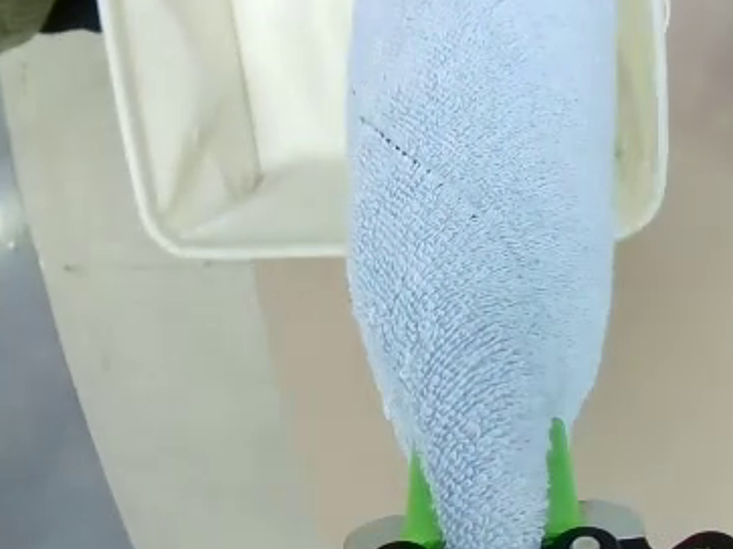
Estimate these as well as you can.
Could you estimate how far the spot at [261, 374] is from the camera?
168 centimetres

Along the viewing direction, how far away is the spot at [202, 69]?
44 centimetres

What depth does the camera see the spot at [715, 93] at?
42 centimetres

Which is at less depth: the spot at [23, 543] or the spot at [443, 426]?
the spot at [443, 426]

